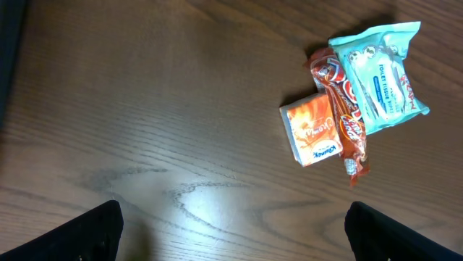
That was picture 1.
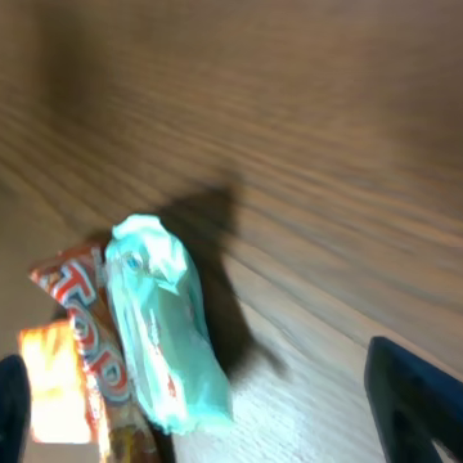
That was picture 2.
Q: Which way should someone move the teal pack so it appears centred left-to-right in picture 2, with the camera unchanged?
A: right
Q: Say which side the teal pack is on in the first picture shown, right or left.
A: right
